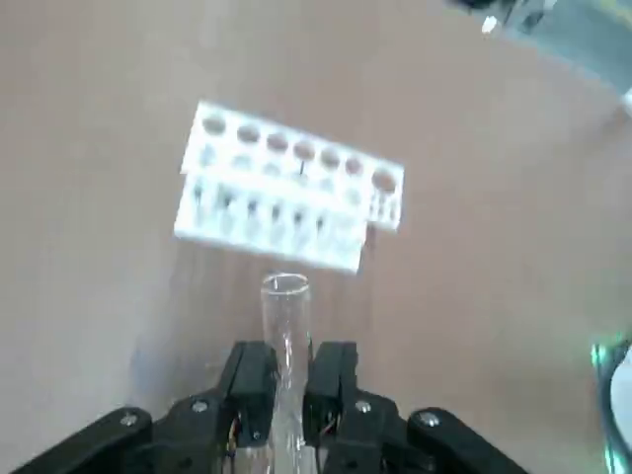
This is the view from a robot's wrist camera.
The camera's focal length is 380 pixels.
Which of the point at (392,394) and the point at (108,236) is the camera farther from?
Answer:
point at (392,394)
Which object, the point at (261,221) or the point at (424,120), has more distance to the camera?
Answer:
point at (424,120)
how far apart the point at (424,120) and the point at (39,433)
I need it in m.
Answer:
0.597
